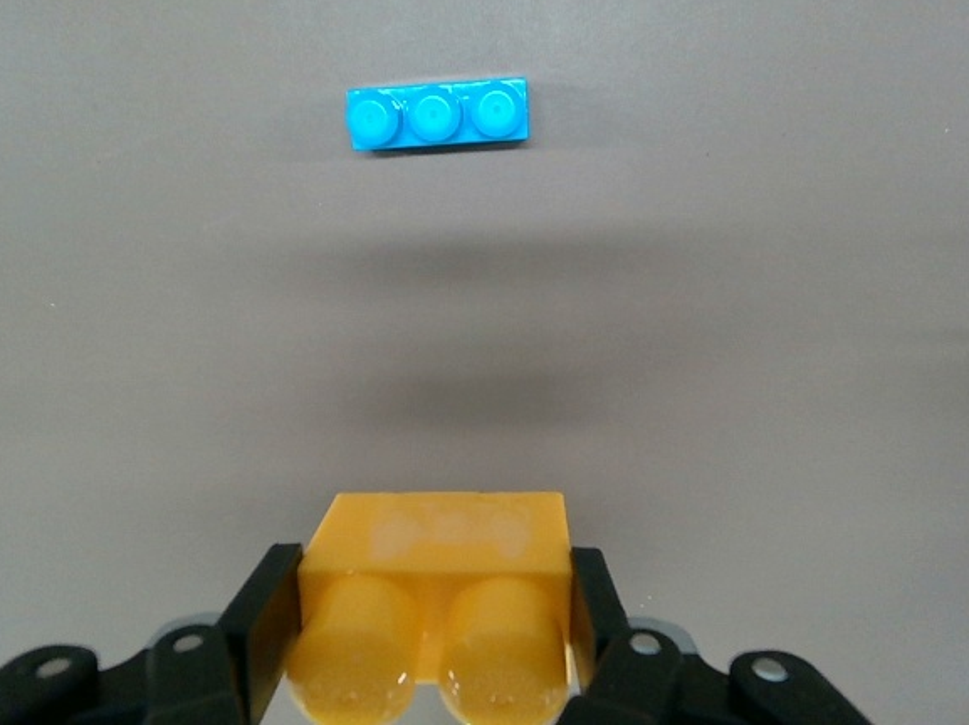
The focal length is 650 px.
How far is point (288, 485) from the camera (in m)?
0.456
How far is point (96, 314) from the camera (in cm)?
42.2
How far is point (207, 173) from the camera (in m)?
0.390
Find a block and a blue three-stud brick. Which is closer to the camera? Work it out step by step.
Block: pixel (444, 589), depth ~ 13.9 cm
Blue three-stud brick: pixel (444, 113), depth ~ 33.0 cm
Compare the depths: 13.9 < 33.0
Answer: block
